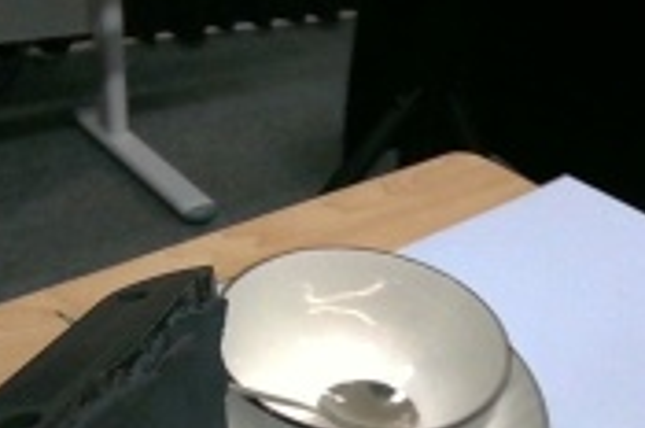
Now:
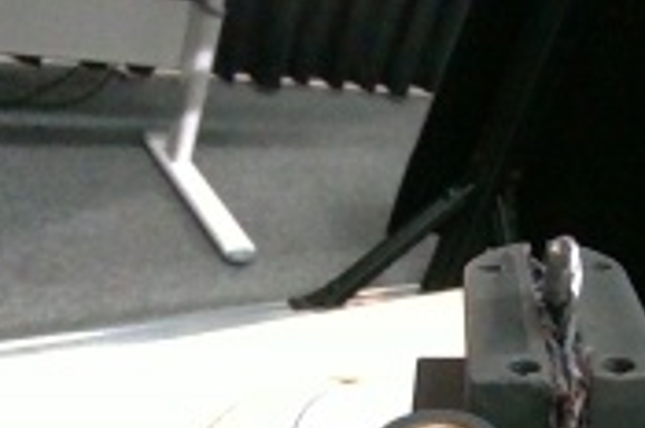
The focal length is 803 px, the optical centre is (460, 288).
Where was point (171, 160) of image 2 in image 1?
[107, 133]
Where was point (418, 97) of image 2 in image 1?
[349, 19]
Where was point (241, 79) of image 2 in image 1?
[163, 38]
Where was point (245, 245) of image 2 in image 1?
[203, 201]
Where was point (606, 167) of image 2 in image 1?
[552, 36]
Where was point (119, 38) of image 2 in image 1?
[18, 14]
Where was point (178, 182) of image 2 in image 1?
[120, 153]
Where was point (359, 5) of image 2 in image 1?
out of view
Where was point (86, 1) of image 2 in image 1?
out of view
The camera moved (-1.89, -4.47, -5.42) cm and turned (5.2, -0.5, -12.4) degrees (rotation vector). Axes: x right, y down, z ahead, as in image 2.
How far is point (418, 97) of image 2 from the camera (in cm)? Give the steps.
In image 1: (349, 19)
Lens distortion: small
With the camera's turn undone = (349, 19) rotated by (-5.2, 0.5, 12.4) degrees = (410, 81)
Disparity in y = 81 - 97 = -16 px
Pixels from centre = 81 - 288 = -207 px
Depth = (focal length * move down - pixels from centre * move ahead) / disparity = (803 * (-4.47) - (-207) * (-5.42)) / (-16) = (-3589.41 - 1121.94) / (-16) = -4711.35 / (-16) = 294.5 cm
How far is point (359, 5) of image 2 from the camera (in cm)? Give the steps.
In image 1: out of view, so can't triangulate
Depth by eye: about 249.4 cm
